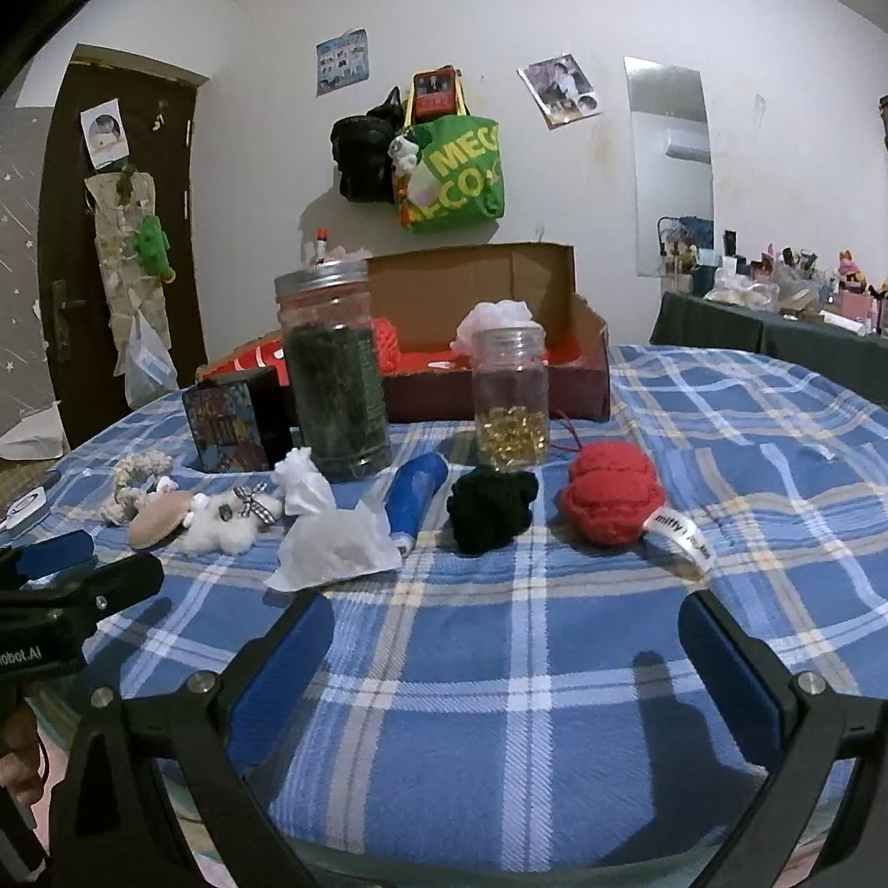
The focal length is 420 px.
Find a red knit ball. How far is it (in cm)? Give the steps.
Location: (600, 454)
Edge pixels: (574, 460), (650, 460)
Span in the image = 650 - 574 = 76 px
Physical span ≈ 3.6 cm
Depth = focal length · physical span / span in the image = 420 · 3.6 / 76 = 19.9 cm
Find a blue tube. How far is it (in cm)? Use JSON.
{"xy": [421, 476], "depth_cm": 20.9}
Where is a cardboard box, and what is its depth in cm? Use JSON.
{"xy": [425, 291], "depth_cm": 49.3}
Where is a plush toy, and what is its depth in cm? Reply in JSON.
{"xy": [228, 519], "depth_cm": 18.6}
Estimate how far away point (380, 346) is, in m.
0.414
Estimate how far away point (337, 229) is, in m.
1.193
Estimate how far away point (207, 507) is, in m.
0.192
